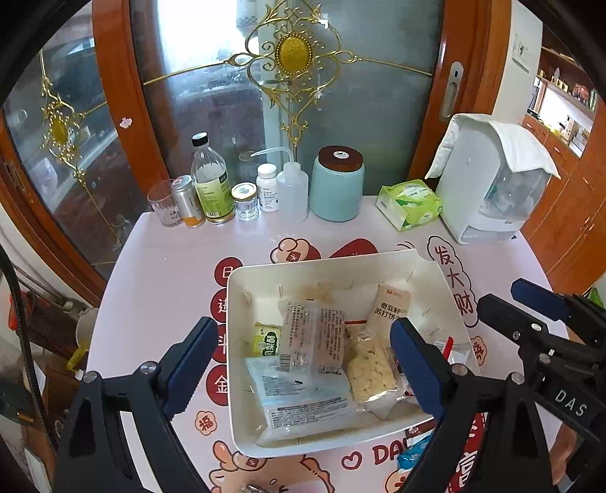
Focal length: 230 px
If the image were mistakenly rotated 180 degrees, which side of centre would the green tissue pack land on, right or left?
Answer: left
Suppose a robot must pull the green tissue pack, not push it, so it lines up with the image centre. Which side of the green tissue pack should the gripper hold, right or left?
Answer: left
